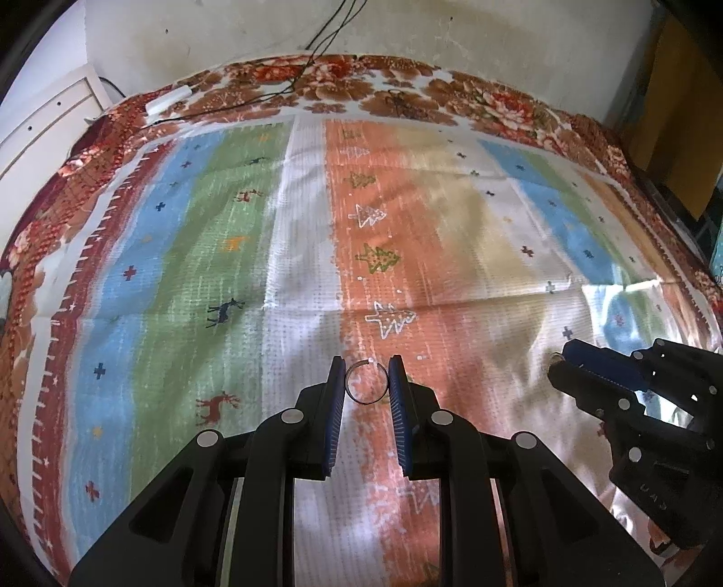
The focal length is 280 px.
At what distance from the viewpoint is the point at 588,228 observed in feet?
1.209

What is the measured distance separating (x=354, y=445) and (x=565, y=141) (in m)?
1.013

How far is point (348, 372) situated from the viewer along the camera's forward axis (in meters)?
0.197

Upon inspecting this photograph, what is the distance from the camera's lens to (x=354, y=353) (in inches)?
8.21

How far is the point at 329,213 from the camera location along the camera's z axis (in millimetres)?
294

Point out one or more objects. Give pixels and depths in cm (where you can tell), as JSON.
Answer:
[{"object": "ring", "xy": [366, 382]}, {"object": "striped cloth", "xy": [298, 252], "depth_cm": 25.8}]

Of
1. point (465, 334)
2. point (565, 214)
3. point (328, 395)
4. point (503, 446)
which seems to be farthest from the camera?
point (565, 214)

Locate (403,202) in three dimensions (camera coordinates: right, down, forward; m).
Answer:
(0.044, -0.116, 0.320)

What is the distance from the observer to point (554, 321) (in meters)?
0.243

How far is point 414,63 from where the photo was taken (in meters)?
0.593

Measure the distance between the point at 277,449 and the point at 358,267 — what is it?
0.206 meters

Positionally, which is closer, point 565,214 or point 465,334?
point 465,334

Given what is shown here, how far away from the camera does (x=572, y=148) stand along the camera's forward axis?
0.625m

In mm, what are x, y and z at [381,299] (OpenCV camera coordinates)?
(13, 1, 240)

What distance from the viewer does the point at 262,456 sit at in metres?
0.060

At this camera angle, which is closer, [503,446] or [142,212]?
[503,446]

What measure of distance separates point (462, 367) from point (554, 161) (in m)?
0.663

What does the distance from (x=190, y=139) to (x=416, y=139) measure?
0.425 m
